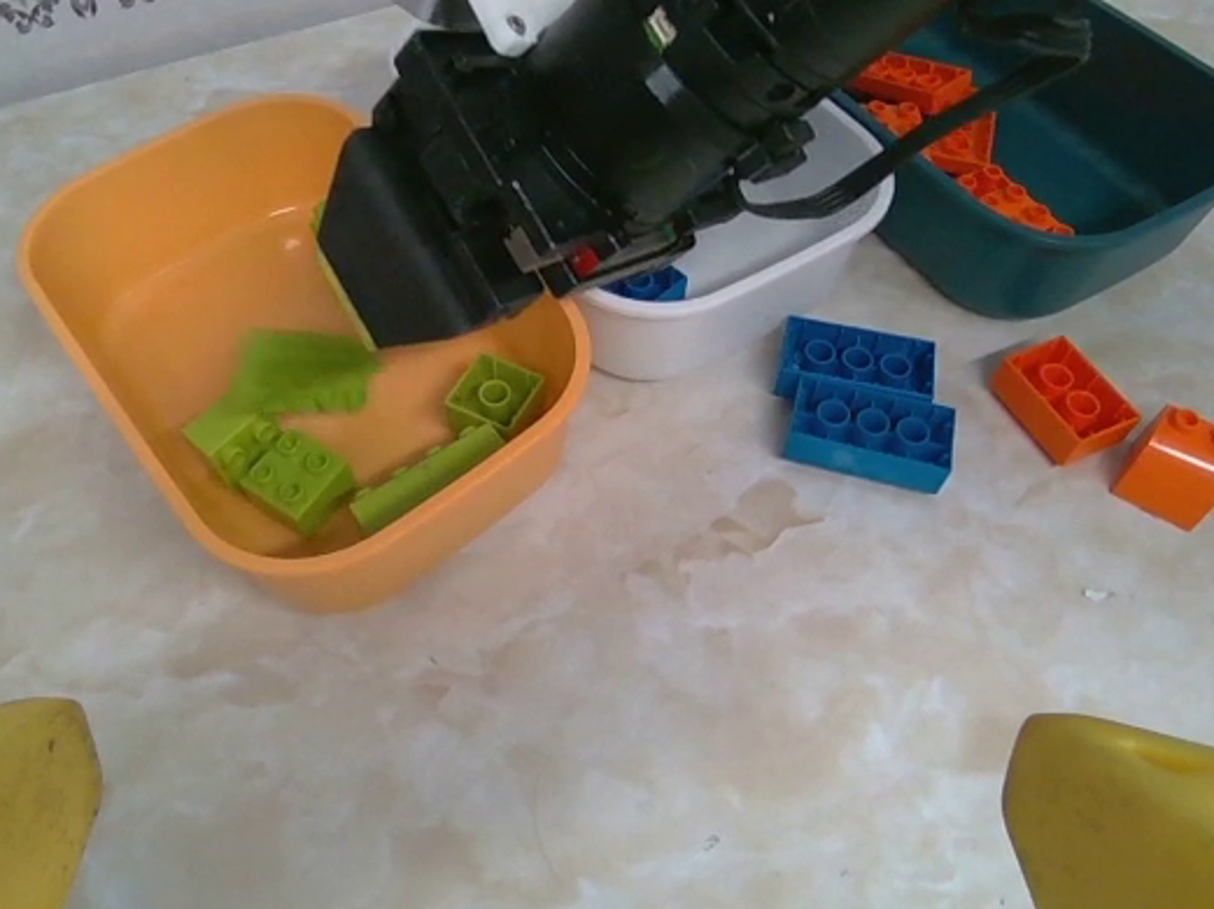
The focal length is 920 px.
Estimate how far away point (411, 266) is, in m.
0.24
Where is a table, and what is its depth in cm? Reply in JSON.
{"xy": [518, 737], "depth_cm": 32.6}
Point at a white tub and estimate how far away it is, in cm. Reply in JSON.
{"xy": [725, 329], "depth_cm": 38.4}
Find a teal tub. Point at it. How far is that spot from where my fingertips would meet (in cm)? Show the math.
Where the fingertips would meet: at (553, 752), depth ≈ 9.4 cm
Teal tub: at (1145, 157), depth ≈ 46.2 cm
Ahead = object depth − fingertip depth = 46.2 − 9.4 = 36.8 cm
Right of the fingertips ≈ 30.5 cm
Down from the fingertips ≈ -16.7 cm
Total distance = √(ahead² + right² + down²) = √(36.8² + 30.5² + (-16.7)²) = 50.6 cm
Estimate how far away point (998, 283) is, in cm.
40.3
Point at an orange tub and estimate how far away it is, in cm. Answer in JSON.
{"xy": [168, 248], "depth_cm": 44.6}
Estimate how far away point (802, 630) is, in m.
0.34
